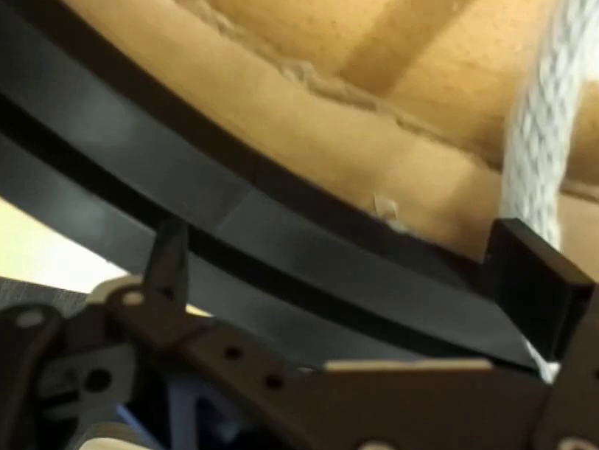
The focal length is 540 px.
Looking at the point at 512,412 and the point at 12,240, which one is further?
the point at 12,240

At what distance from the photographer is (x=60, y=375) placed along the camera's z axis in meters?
0.097

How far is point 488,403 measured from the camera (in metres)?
0.089

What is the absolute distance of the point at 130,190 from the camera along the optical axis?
0.173 m

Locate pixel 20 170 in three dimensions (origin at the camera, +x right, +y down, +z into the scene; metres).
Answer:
(-0.088, -0.017, 0.162)

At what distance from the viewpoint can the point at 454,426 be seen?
0.276 feet

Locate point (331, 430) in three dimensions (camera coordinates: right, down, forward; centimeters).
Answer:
(0.4, 2.8, 7.5)

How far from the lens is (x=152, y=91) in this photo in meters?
0.158

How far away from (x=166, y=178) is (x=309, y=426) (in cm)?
10.8

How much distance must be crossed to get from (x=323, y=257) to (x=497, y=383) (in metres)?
0.090

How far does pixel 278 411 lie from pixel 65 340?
0.050m

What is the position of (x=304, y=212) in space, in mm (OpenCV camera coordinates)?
(1, -4, 171)

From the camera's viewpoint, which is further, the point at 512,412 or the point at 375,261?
the point at 375,261

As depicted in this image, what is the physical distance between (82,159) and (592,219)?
174 millimetres

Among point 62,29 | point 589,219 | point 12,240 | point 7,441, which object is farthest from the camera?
point 12,240

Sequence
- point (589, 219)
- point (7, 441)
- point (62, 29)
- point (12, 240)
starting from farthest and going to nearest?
point (12, 240), point (589, 219), point (62, 29), point (7, 441)

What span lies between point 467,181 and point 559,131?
35 mm

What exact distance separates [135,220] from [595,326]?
129 mm

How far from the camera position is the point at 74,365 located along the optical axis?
98 mm

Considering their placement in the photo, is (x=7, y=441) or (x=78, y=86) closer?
(x=7, y=441)

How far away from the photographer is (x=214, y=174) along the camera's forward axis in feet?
0.535

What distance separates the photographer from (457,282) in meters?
0.187

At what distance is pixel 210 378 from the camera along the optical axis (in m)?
0.085
